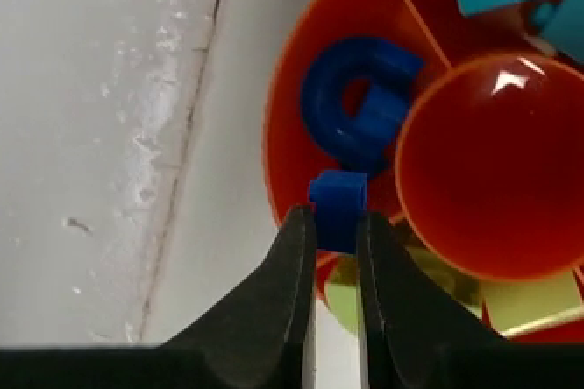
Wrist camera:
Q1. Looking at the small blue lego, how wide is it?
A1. 0.4 inches

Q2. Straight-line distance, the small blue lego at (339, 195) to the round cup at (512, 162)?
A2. 3.1 inches

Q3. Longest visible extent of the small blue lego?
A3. 0.7 inches

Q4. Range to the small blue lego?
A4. 5.8 inches

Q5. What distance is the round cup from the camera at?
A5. 8.1 inches

